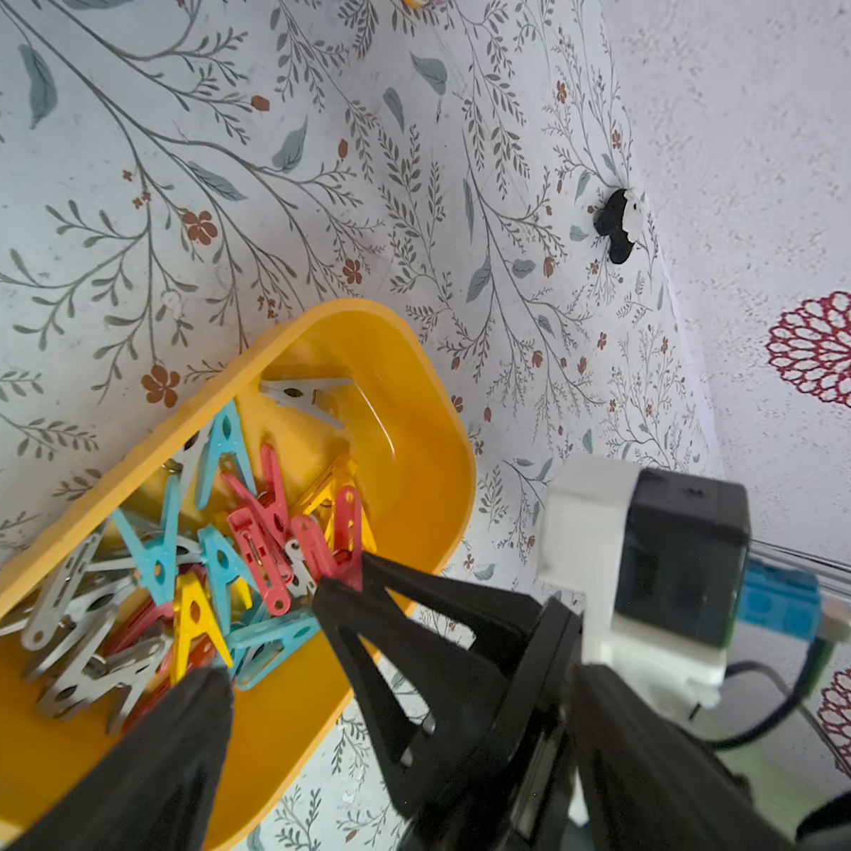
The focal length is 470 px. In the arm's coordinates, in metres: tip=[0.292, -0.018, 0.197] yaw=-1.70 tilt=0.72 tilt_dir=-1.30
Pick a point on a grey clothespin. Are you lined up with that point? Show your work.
Grey clothespin: pixel (296, 394)
Going straight down, the gripper lands at: (178, 469)
Offset right in the image ≈ 0.064 m
Offset up in the image ≈ 0.028 m
Image right, in the arm's axes = (cos(yaw), sin(yaw)) = (cos(-1.70), sin(-1.70)) = (-0.129, -0.992)
Image up, in the arm's axes = (-sin(yaw), cos(yaw)) = (0.992, -0.129)
Move = offset right * image right + offset up * image up = 0.064 * (-0.129, -0.992) + 0.028 * (0.992, -0.129) = (0.020, -0.067) m
New position = tip + move = (0.292, -0.018) + (0.020, -0.067) = (0.312, -0.085) m
Distance to move = sqrt(0.020^2 + (-0.067)^2) = 0.070 m
Lined up (within 0.02 m)? 0.070 >= 0.02, so no
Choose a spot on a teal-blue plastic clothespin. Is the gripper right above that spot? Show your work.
Teal-blue plastic clothespin: pixel (225, 438)
Going straight down, the gripper lands at: (178, 469)
Offset right in the image ≈ 0.024 m
Offset up in the image ≈ 0.011 m
Image right, in the arm's axes = (cos(yaw), sin(yaw)) = (cos(-1.70), sin(-1.70)) = (-0.129, -0.992)
Image up, in the arm's axes = (-sin(yaw), cos(yaw)) = (0.992, -0.129)
Move = offset right * image right + offset up * image up = 0.024 * (-0.129, -0.992) + 0.011 * (0.992, -0.129) = (0.008, -0.025) m
New position = tip + move = (0.292, -0.018) + (0.008, -0.025) = (0.300, -0.043) m
Distance to move = sqrt(0.008^2 + (-0.025)^2) = 0.026 m
Lined up (within 0.02 m)? 0.026 >= 0.02, so no
